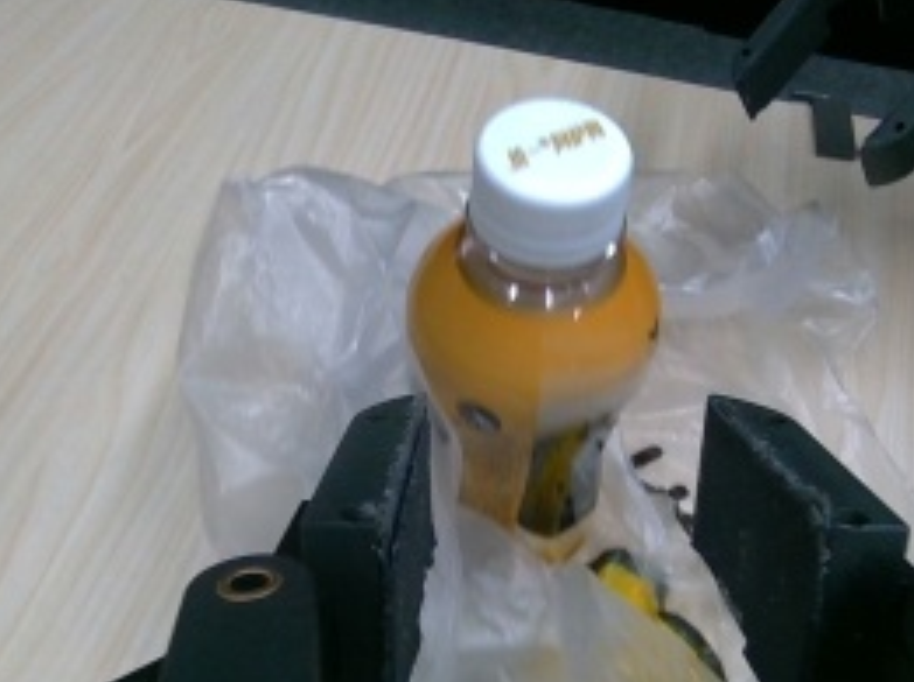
Operator: If this picture were rotated 90 degrees counterclockwise, which of the white cap seen at (555, 162) or the bottle seen at (534, 295) would be further left?
Options: the white cap | the bottle
Robot: the white cap
Operator: Claim one: the white cap seen at (555, 162) is longer than the bottle seen at (534, 295). Claim two: the white cap seen at (555, 162) is shorter than the bottle seen at (534, 295). Which one can be accepted, claim two or claim one?
Options: claim two | claim one
Robot: claim two
